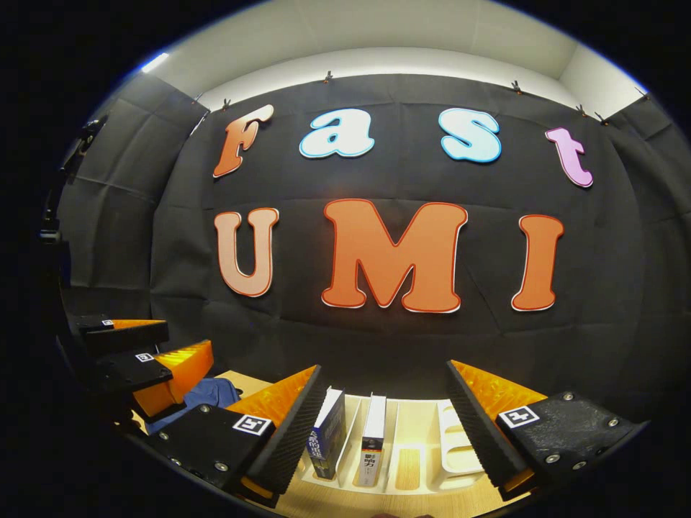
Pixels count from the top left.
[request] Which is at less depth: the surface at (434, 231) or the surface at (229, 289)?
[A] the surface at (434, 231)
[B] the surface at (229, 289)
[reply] [A] the surface at (434, 231)
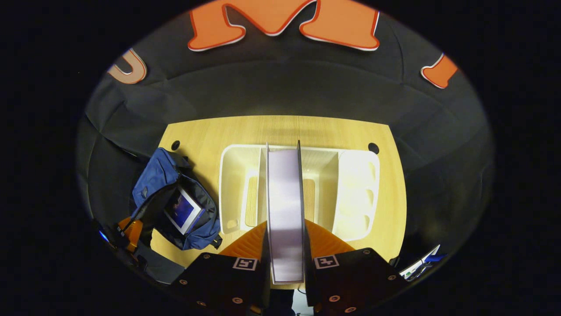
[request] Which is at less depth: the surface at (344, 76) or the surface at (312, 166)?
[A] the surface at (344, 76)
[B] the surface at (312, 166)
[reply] [A] the surface at (344, 76)
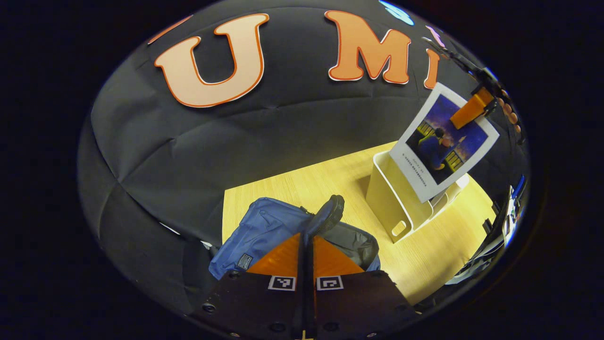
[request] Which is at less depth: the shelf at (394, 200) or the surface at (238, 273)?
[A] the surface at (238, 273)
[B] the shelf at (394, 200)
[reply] [A] the surface at (238, 273)
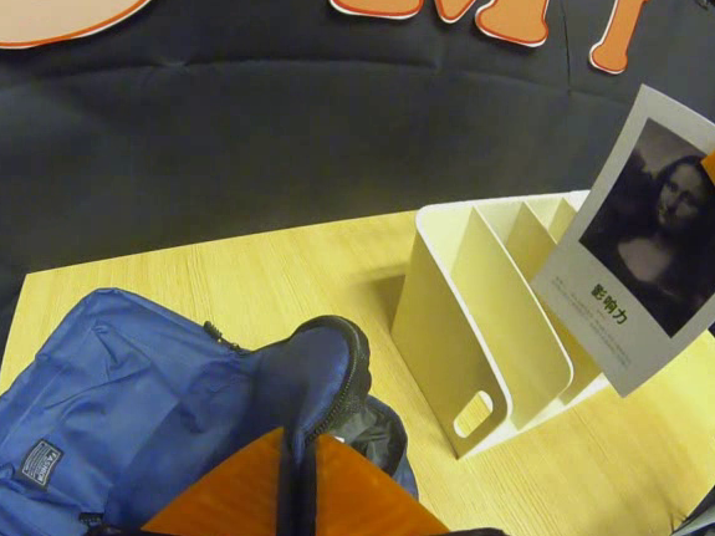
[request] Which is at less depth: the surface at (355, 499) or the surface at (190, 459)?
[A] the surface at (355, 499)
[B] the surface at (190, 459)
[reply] [A] the surface at (355, 499)
